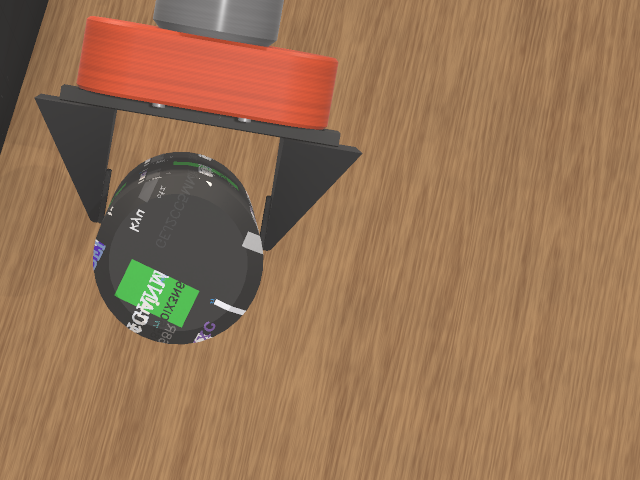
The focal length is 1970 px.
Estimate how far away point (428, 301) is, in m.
1.859
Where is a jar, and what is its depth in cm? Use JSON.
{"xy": [179, 249], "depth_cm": 72.0}
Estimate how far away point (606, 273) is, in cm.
185.4
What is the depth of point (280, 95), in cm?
76.5
